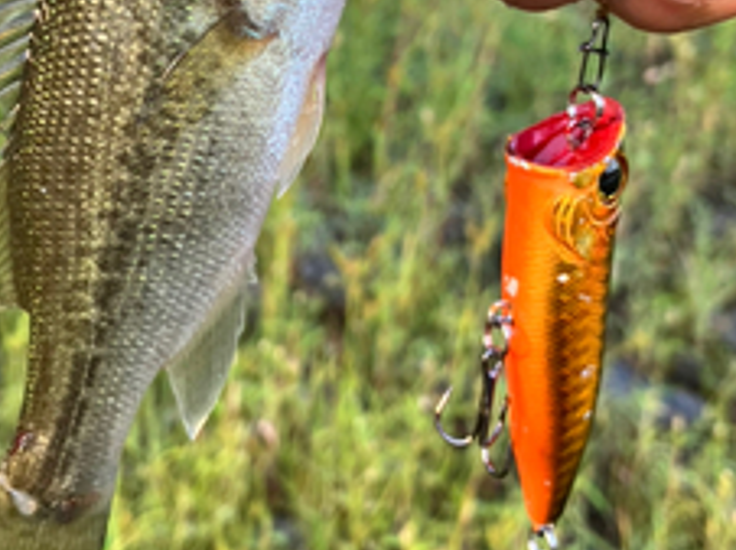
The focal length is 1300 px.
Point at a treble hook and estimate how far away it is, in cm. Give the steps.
Pixel: (486, 401)
Opposite edges: (486, 470), (499, 304)
Apparent size = sqrt((499 - 486)**2 + (470 - 304)**2) = 167 px
Actual size ~ 2.0 cm
Distance from the camera = focal length * actual size / apparent size = 1300 * 2.0 / 167 = 15.6 cm
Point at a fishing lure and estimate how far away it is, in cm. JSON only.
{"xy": [548, 314], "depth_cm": 14.8}
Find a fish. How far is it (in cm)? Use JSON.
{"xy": [167, 102], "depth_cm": 15.5}
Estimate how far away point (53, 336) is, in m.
0.16
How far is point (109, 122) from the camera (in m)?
0.15
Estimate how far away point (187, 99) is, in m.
0.15
